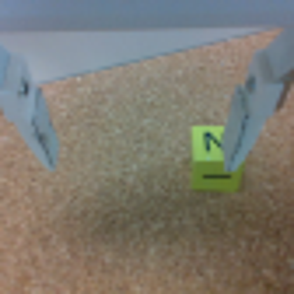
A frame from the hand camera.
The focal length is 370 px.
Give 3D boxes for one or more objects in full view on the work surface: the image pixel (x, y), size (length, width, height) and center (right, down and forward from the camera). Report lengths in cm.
1. yellow-green cube: [208, 159], [3.6, 3.4, 3.6], [5.2, 1.0, 27.6] cm

